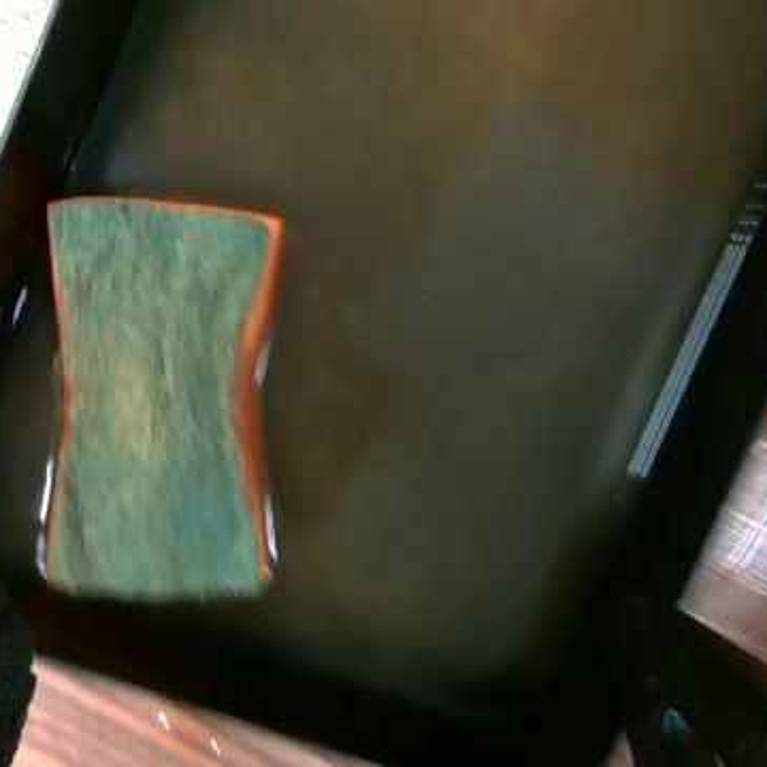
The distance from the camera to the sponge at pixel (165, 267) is 0.153m.
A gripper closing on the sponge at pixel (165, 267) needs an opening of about 0.042m.
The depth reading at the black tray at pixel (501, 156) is 0.186m.
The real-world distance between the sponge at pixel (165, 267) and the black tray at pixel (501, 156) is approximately 0.097m.
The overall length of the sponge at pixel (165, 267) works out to 0.091m.
